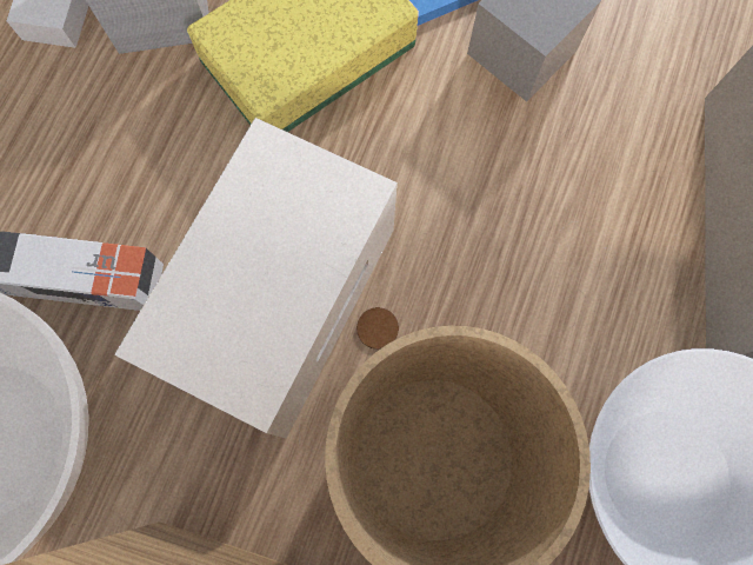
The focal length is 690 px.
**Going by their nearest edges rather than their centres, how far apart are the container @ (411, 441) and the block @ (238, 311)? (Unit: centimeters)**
2.3cm

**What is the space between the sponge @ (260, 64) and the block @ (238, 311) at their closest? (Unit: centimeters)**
1.9cm

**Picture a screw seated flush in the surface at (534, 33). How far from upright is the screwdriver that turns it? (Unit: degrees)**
0°

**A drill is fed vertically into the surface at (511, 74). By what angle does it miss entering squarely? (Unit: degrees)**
90°

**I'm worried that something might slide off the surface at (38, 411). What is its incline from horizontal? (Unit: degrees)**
0°

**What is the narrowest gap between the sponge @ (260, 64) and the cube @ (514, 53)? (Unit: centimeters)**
3.0cm

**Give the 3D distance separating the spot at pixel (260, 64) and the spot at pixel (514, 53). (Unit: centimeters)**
13.2cm

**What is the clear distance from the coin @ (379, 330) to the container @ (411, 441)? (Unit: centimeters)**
1.8cm

